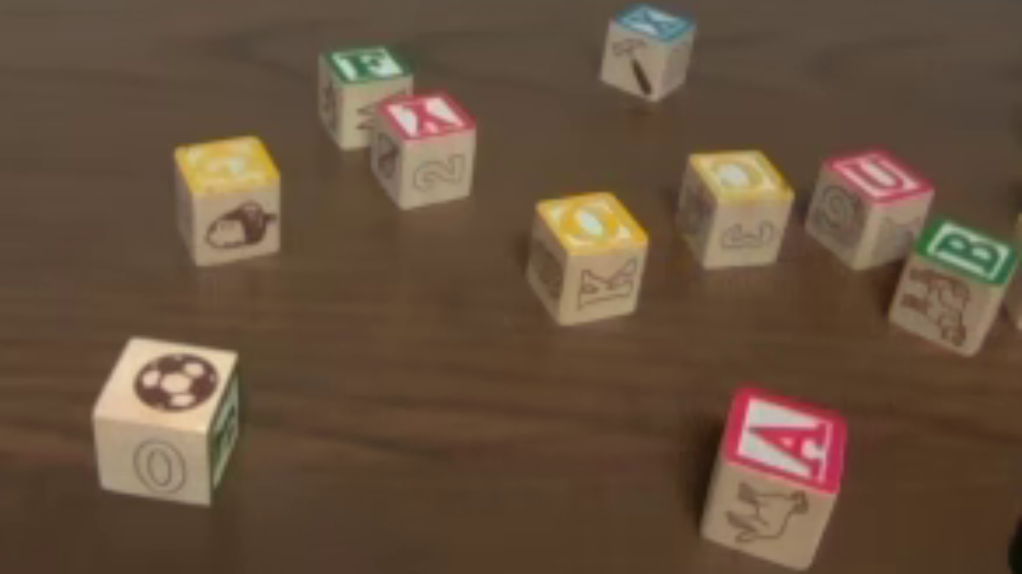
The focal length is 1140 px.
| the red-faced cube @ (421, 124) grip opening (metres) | 0.039 |
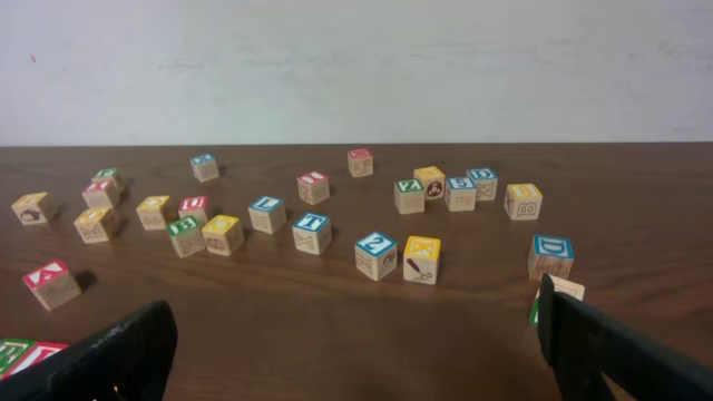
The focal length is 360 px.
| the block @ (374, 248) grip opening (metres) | 0.039 |
